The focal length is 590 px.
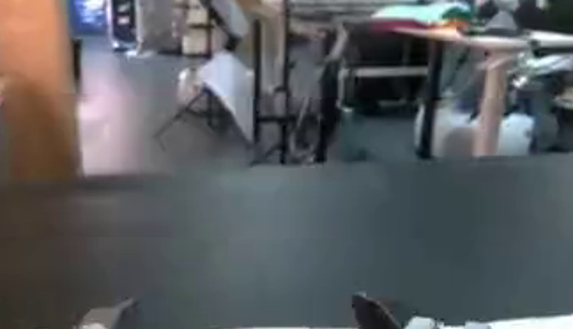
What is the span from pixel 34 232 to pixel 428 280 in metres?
0.326

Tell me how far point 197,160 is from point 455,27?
166.4 centimetres

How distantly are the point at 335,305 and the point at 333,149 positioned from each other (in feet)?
10.078

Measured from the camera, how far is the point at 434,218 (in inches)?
21.49

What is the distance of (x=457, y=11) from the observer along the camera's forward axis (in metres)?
2.024

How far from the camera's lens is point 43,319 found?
14.55 inches

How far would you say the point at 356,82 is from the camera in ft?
14.386

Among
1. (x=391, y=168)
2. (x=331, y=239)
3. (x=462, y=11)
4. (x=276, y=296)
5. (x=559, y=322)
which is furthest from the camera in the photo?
(x=462, y=11)

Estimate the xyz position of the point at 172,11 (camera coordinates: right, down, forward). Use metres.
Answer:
(-1.313, -1.743, 6.561)

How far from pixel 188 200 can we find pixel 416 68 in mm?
3876

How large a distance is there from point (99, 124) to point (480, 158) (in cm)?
342.3

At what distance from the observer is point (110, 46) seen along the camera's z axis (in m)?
6.682

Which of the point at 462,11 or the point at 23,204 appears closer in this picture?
the point at 23,204

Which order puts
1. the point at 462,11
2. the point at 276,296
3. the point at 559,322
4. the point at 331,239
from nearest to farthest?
the point at 559,322 → the point at 276,296 → the point at 331,239 → the point at 462,11

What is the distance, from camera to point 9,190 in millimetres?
562

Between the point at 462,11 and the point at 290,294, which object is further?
the point at 462,11

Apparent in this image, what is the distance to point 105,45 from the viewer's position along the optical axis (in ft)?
22.139

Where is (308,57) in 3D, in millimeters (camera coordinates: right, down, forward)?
(128, -684, 3784)

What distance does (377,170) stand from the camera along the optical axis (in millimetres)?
656

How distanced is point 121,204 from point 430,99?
7.459 feet

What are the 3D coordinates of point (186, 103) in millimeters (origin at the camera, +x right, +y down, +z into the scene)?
(-696, -419, 3968)

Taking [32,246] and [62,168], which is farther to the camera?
[62,168]

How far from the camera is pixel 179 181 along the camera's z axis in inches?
23.76
